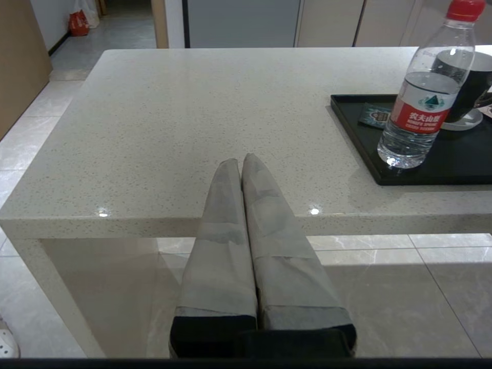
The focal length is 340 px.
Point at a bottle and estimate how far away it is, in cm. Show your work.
Location: (440, 64)
Edge pixels: (408, 68), (457, 93)
Size in pixels = √((457 - 408)² + (93 - 68)²) = 55 px
Physical size ≈ 6.6 cm
Distance = focal length × physical size / size in pixels = 340 × 6.6 / 55 = 40.8 cm
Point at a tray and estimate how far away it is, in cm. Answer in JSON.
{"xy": [483, 155], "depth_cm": 52.2}
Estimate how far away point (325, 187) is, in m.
0.473
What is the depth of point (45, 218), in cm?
43.1
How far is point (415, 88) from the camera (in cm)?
42.4
